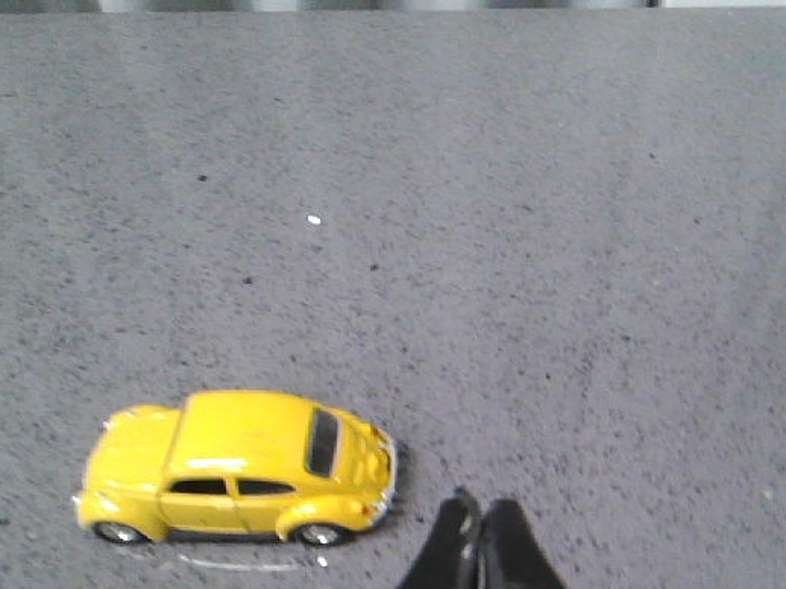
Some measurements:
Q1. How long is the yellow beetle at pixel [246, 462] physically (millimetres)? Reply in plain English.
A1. Lengthwise, the yellow beetle at pixel [246, 462] comes in at around 105 mm.

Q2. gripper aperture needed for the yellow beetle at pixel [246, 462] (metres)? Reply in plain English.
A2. The breadth of the yellow beetle at pixel [246, 462] is about 0.049 m.

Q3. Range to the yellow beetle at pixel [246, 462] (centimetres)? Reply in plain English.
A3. Relative to the camera, the yellow beetle at pixel [246, 462] sits at a depth of 24.1 cm.

